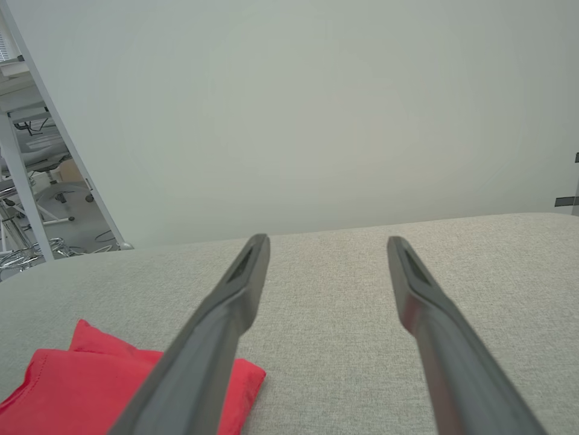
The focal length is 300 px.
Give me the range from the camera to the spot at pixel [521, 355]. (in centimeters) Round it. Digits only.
22
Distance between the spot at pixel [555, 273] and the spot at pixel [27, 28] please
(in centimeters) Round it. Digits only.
111
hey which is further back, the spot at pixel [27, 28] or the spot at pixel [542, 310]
spot at pixel [27, 28]
